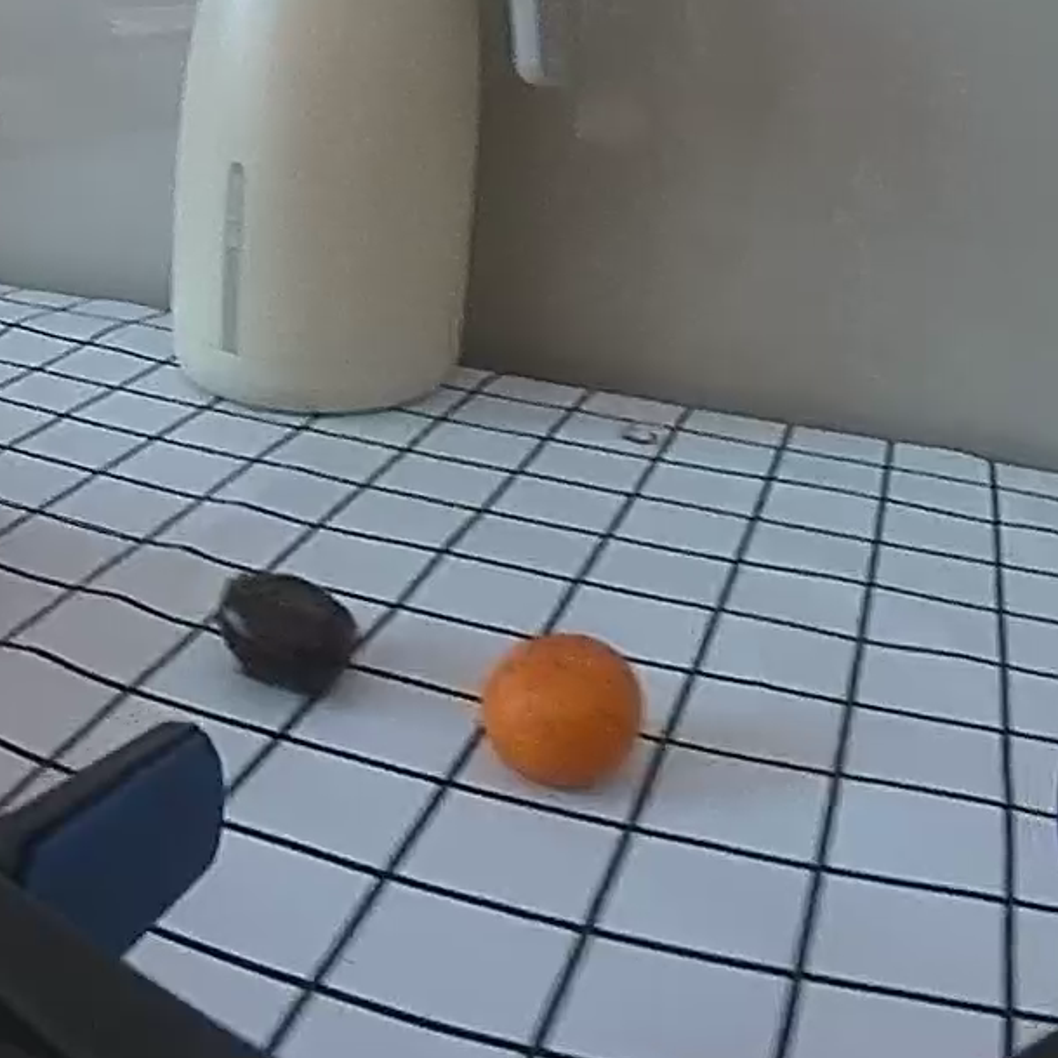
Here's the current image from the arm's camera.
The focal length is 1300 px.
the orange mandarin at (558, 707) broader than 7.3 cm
Nope.
